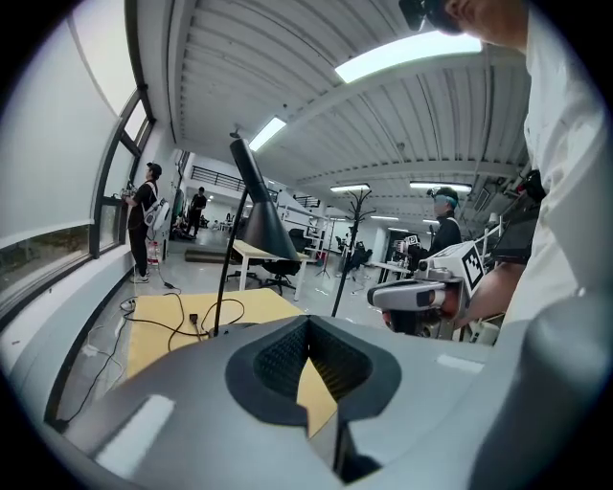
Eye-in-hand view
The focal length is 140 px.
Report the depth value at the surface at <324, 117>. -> It's roughly 179.2 cm from the lens.
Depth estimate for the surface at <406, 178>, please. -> It's about 286.9 cm away.
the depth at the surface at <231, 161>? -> 352.0 cm or so.
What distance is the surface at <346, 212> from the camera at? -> Somewhere near 511.3 cm.
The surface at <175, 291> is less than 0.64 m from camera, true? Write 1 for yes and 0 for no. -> 0
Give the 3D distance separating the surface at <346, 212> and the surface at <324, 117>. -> Around 361.9 cm, point to point.
